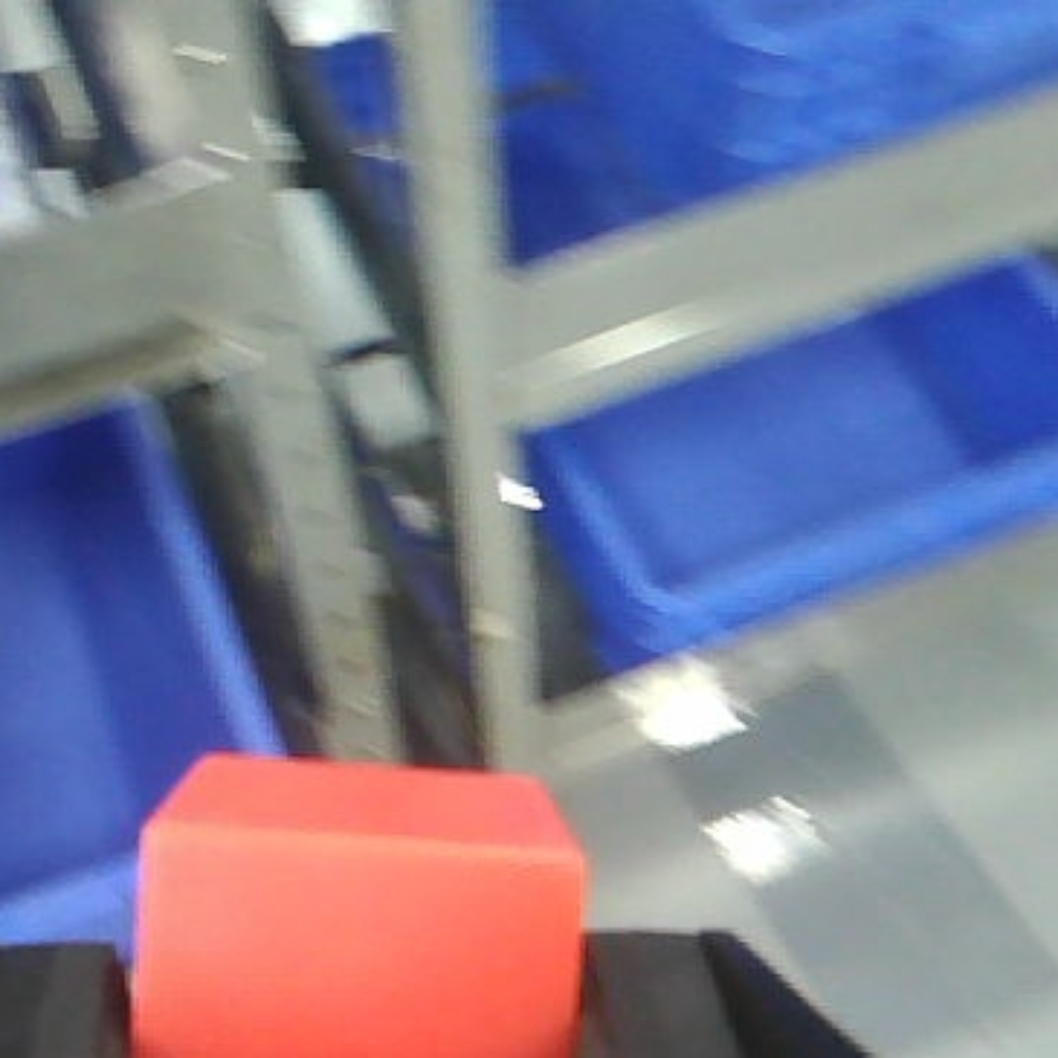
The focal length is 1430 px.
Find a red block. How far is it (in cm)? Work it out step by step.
Location: (360, 929)
Opposite edges: (135, 1001), (574, 1032)
Size in pixels = √((574 − 135)² + (1032 − 1001)²) = 440 px
Real size ≈ 3.1 cm
Depth = focal length × real size ÷ size in pixels = 1430 × 3.1 ÷ 440 = 10.1 cm
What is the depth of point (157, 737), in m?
0.988
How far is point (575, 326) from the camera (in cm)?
75.8
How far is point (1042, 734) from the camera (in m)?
1.301
